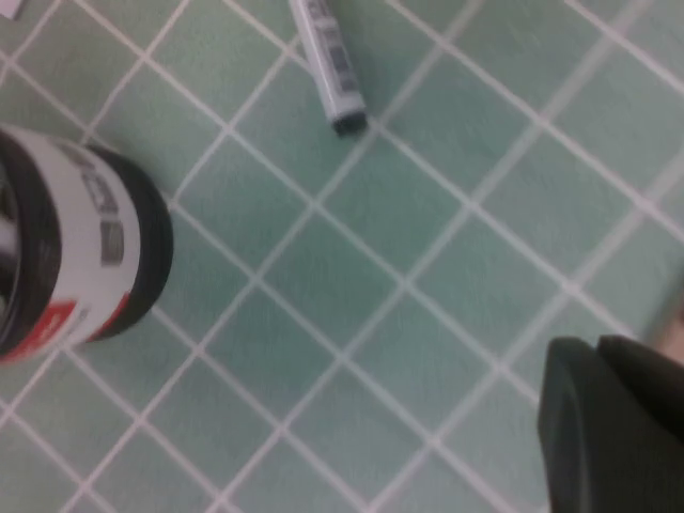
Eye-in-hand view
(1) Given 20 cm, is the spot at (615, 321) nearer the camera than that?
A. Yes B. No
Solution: B
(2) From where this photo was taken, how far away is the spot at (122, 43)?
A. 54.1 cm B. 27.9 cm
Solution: B
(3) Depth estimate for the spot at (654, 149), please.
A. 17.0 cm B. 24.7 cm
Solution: B
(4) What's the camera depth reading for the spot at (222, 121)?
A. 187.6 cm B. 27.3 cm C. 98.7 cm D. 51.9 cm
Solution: B
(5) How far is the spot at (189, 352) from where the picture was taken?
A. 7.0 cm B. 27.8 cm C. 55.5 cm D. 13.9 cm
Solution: B
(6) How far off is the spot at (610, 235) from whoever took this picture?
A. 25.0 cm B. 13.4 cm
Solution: A
